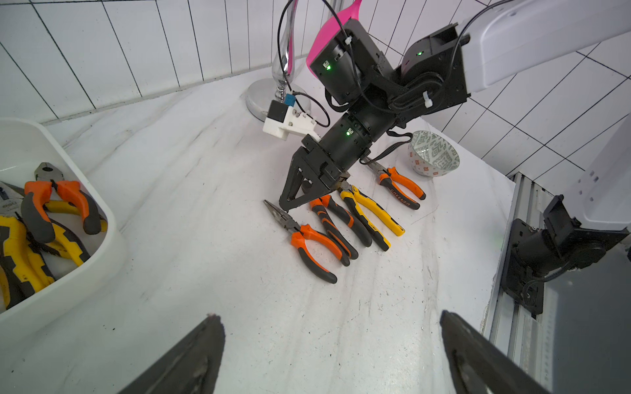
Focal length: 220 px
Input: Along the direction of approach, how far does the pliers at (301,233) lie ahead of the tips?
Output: 0.219m
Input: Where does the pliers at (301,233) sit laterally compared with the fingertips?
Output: Left: 0.038m
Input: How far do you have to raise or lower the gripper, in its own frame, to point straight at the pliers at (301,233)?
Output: Down: 0.112m
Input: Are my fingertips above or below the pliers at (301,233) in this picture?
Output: Below
